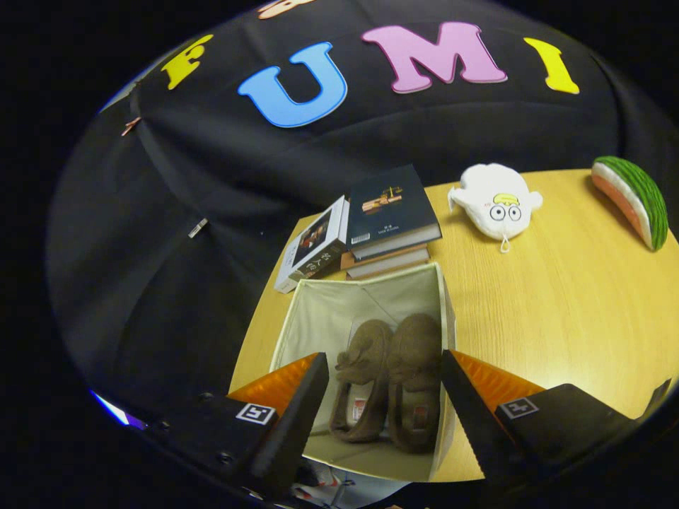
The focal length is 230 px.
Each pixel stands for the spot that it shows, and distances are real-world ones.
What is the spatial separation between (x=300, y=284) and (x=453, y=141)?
638 millimetres

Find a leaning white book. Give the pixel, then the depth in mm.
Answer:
[312, 247], 534 mm

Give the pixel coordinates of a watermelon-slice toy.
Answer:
(632, 199)

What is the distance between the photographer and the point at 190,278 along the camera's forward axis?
789 mm

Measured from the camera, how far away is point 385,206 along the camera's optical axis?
17.56 inches

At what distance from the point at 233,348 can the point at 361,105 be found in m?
1.113

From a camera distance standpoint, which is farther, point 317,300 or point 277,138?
point 277,138

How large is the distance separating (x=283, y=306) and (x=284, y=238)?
1.491ft

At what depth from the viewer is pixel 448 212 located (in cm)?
51.1

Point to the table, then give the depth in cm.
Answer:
(563, 311), 22.7 cm

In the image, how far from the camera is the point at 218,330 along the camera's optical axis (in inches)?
32.44

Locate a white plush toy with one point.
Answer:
(498, 201)

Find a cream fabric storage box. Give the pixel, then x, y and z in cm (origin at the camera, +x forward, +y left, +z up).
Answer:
(322, 318), at (34.4, 2.8, -11.1)

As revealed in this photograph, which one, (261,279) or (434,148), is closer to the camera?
(434,148)

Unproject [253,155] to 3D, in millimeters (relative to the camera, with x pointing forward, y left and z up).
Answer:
(716, 321, 398)

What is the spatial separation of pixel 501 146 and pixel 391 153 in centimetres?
36.3

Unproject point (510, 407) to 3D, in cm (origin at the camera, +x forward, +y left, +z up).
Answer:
(5.0, -6.0, -6.7)

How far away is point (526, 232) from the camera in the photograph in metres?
0.360

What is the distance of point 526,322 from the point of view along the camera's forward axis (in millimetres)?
260

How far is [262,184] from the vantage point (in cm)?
81.1

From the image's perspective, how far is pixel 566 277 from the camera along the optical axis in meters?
0.255
